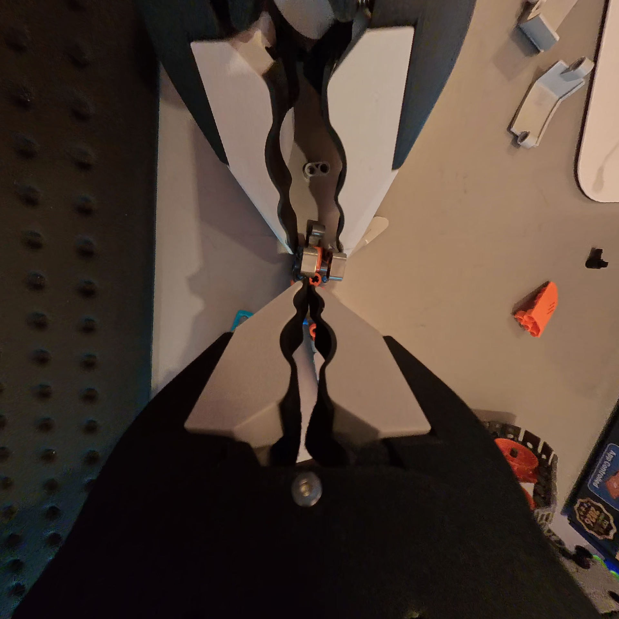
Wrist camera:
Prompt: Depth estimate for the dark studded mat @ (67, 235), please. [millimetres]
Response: Around 135 mm.

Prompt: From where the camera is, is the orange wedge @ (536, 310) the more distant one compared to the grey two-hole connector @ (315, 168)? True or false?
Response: True.

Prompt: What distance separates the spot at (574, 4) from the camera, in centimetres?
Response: Around 16.0 cm.

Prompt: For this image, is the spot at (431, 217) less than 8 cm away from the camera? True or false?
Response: False.

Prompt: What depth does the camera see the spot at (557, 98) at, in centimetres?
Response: Around 17.3 cm.

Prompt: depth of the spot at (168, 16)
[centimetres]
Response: Around 7.9 cm.

